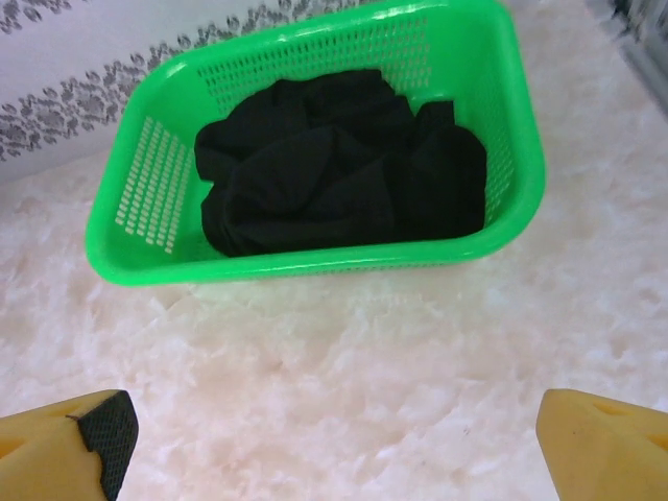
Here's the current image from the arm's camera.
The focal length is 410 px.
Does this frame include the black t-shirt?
yep
